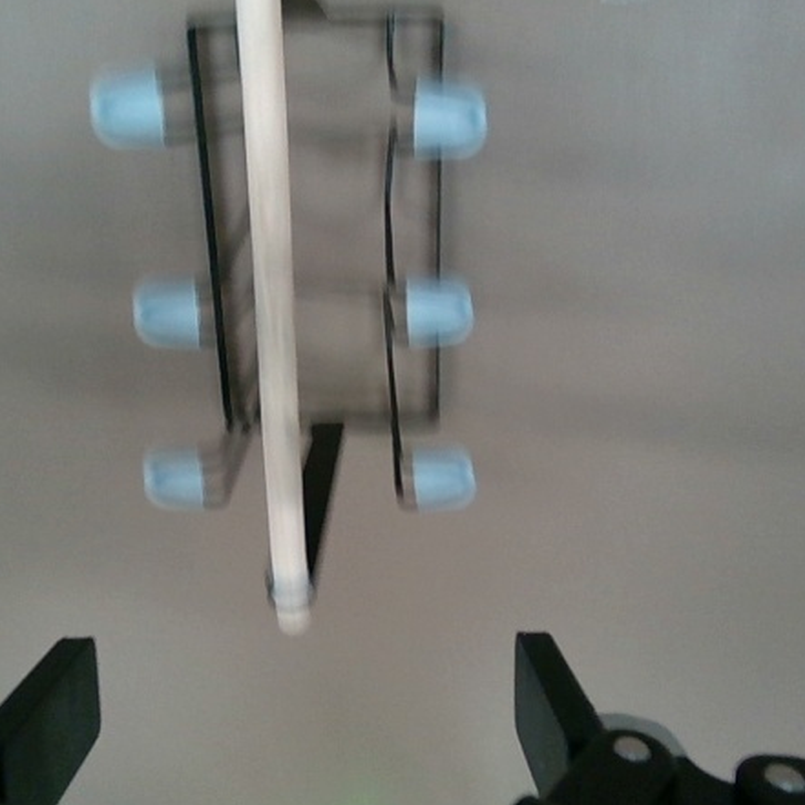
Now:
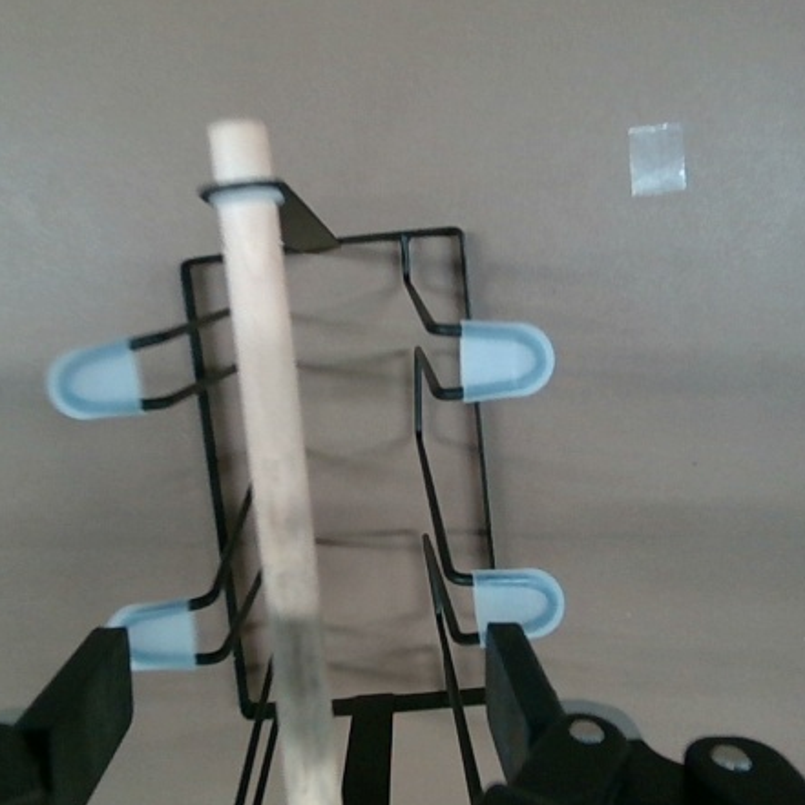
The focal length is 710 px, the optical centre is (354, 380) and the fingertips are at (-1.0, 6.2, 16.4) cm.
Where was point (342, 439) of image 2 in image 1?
[322, 202]
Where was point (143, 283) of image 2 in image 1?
[152, 44]
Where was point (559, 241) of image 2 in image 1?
[529, 35]
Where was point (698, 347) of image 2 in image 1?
[636, 145]
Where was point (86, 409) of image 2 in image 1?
[119, 141]
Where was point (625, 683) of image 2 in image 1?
[532, 424]
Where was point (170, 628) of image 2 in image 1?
[181, 304]
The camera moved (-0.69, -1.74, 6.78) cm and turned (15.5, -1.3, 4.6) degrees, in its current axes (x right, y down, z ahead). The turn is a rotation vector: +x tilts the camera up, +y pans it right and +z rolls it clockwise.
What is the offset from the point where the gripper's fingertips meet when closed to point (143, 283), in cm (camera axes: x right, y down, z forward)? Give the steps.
In image 1: (152, 44)
Lens distortion: small, but there's too little parallax to triangulate reliably
Depth ≈ 33.7 cm
Right of the camera = (x - centre x) × depth / focal length = (143 - 354) × 33.7 / 710 = -10.0 cm
Down from the camera = (y - centre y) × depth / focal length = (283 - 380) × 33.7 / 710 = -4.6 cm
Offset = (right, down, depth) - fingertips = (-10.0, -4.6, 33.7) - (-1.0, 6.2, 16.4) = (-9.0, -10.8, 17.3) cm
Between the fingers? no
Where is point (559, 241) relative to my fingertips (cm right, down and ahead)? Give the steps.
In image 1: (529, 35)
Lens distortion: small
Corrected for the turn = (529, 35) rotated by (-15.5, 1.3, -4.6) degrees = (511, 236)
Parallax in x = 511 - 559 = -48 px
Pixels from centre = 511 - 354 = 157 px
Depth = (focal length × move right - pixels from centre × move ahead) / parallax = (710 × (-0.69) - 157 × 6.78) / (-48) = (-489.9 - 1064.46) / (-48) = -1554.36 / (-48) = 32.4 cm
Right of the camera = (x - centre x) × depth / focal length = (559 - 354) × 32.4 / 710 = 9.4 cm
Down from the camera = (y - centre y) × depth / focal length = (241 - 380) × 32.4 / 710 = -6.3 cm
Offset = (right, down, depth) - fingertips = (9.4, -6.3, 32.4) - (-1.0, 6.2, 16.4) = (10.4, -12.5, 16.0) cm
Between the fingers? no
